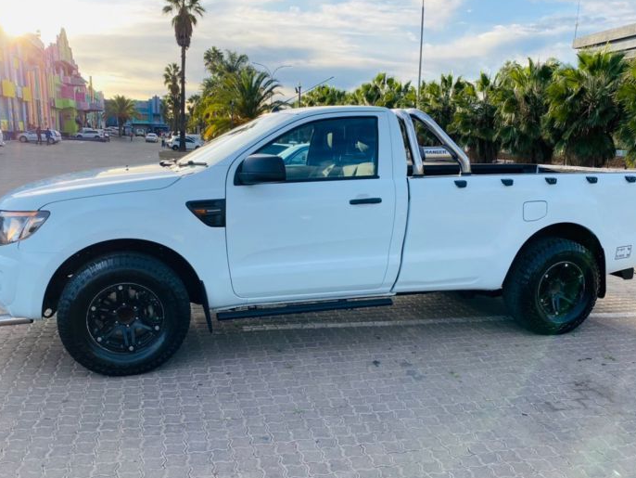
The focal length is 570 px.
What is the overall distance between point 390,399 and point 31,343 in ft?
9.52

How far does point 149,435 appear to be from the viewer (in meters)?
3.19

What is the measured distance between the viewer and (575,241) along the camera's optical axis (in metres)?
4.96

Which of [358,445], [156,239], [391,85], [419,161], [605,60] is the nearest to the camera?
[358,445]

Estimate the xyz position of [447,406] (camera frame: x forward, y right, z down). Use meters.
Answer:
(3.61, 0.82, 1.07)

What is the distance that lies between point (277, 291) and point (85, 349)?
1372mm

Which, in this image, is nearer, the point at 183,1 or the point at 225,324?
the point at 225,324

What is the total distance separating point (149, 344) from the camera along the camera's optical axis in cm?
397

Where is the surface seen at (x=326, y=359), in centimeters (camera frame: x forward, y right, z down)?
(433, 7, 92)

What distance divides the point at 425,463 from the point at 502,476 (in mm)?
391

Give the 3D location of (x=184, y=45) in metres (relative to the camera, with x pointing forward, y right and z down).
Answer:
(41.06, -9.61, -13.92)

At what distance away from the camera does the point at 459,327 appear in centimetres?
514

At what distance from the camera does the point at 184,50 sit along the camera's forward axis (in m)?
41.6

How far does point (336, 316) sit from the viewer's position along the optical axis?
5353mm

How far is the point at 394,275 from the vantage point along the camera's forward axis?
4409 mm

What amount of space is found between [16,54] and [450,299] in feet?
204

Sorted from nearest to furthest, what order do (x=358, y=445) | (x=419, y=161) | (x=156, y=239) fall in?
(x=358, y=445) < (x=156, y=239) < (x=419, y=161)

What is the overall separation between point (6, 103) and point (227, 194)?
5821cm

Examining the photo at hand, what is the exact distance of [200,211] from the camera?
389cm

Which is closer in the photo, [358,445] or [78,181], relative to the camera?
[358,445]

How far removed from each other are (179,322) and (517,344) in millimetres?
2755

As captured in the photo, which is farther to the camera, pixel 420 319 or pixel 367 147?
pixel 420 319

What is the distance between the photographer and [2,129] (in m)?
51.3
